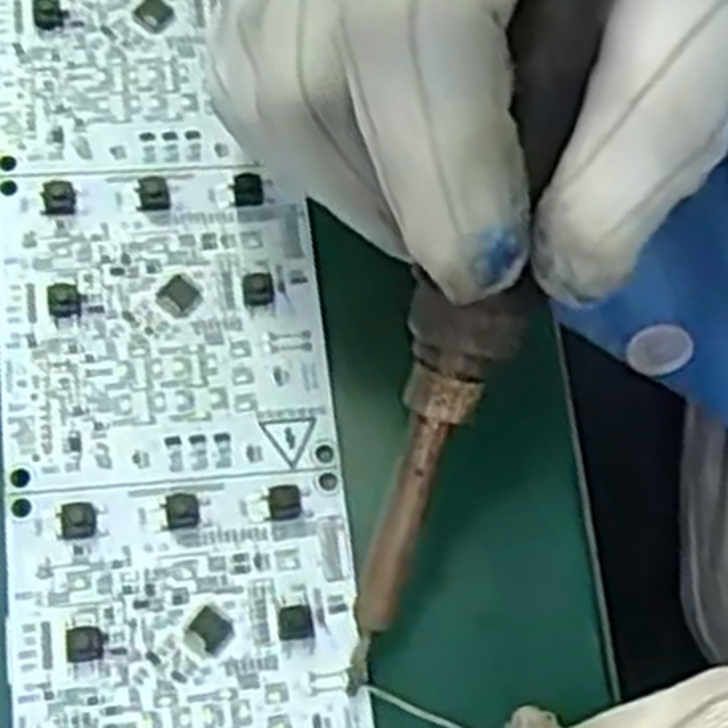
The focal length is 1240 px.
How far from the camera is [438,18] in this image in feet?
0.569

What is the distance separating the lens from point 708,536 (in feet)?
1.207

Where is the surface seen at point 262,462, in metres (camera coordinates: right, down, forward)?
(-0.021, 0.020, 0.251)

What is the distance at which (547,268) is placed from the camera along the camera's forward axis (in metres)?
0.203

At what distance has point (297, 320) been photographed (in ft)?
0.863

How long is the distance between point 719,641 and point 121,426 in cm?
20.1

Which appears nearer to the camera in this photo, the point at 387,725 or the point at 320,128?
the point at 320,128

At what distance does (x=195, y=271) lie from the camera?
10.41 inches

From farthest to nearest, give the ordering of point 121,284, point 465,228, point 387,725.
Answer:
1. point 121,284
2. point 387,725
3. point 465,228

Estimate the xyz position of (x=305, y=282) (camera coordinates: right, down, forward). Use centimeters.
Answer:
(-1.3, -1.8, 26.7)

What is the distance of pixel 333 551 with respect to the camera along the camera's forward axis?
24.6cm

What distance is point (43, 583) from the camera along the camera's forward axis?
236mm

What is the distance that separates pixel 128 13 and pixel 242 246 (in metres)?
0.064

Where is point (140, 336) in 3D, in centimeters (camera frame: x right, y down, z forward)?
(-4.7, -0.6, 25.7)

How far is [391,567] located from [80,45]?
5.55 inches

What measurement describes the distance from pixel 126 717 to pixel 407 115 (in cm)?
12.4

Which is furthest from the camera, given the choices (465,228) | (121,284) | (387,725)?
(121,284)

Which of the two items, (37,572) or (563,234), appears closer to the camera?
(563,234)

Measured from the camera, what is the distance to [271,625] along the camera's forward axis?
23.9 centimetres

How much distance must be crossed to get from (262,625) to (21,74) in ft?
0.438

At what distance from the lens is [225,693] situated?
233 mm
